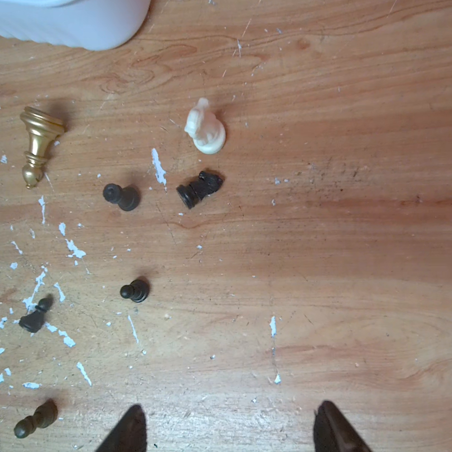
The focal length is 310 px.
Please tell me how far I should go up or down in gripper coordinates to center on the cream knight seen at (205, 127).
6.3 centimetres up

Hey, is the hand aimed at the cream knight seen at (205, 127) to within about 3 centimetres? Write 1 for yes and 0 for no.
0

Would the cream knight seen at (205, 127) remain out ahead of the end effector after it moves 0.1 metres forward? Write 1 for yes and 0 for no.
1

